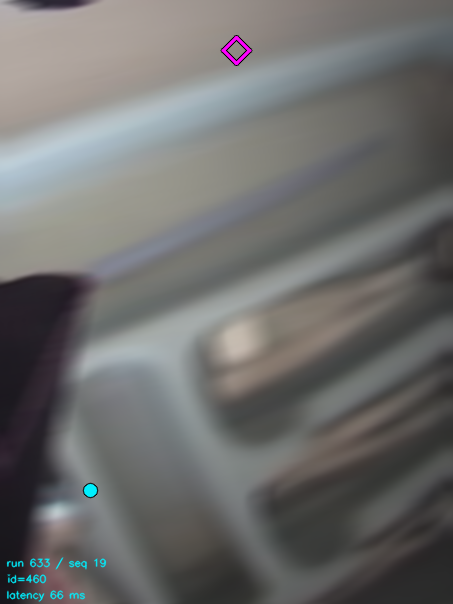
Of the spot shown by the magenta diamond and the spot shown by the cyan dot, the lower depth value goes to the spot shown by the cyan dot.
